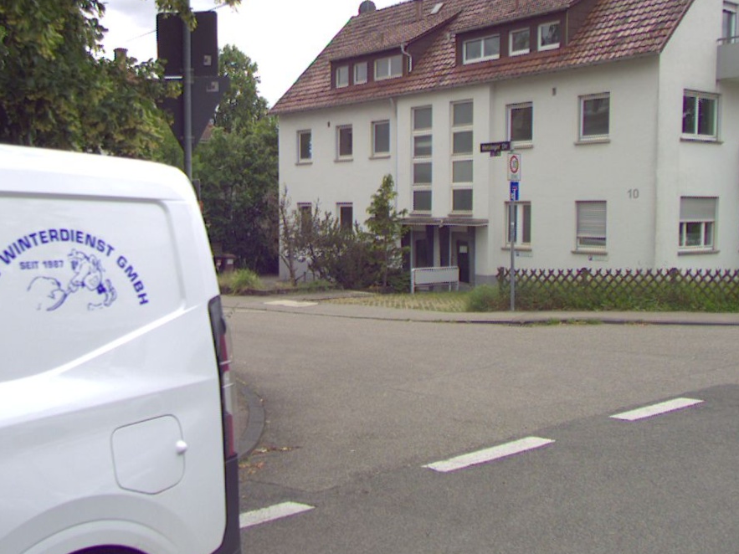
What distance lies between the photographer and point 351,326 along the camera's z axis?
16464 millimetres

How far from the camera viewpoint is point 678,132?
971 inches

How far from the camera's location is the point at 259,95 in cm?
7034

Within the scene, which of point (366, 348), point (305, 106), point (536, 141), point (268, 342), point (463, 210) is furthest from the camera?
point (305, 106)

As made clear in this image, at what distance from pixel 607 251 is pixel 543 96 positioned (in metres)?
4.96

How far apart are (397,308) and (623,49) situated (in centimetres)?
991

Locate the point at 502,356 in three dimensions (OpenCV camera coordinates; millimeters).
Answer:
(1792, 1068, 12228)

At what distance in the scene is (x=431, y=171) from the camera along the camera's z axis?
98.1ft

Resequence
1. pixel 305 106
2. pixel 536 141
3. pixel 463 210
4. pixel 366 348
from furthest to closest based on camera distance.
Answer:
pixel 305 106 > pixel 463 210 > pixel 536 141 > pixel 366 348

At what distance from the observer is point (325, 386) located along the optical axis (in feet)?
32.4

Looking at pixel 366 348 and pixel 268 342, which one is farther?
pixel 268 342

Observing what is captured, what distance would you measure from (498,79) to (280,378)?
19353 mm

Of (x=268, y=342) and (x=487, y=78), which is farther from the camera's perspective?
(x=487, y=78)

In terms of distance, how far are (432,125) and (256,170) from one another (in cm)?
1350

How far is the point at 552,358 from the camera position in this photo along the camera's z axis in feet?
38.9

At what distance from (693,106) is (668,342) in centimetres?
1665

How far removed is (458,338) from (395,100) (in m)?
17.9

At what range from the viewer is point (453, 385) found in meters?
9.80

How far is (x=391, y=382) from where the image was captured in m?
10.2

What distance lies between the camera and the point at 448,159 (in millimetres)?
29272

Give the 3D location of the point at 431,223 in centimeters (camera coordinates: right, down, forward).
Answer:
(201, -178, 2958)

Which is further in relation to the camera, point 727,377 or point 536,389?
point 727,377

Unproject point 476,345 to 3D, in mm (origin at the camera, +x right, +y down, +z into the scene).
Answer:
(1588, 1012, 13481)
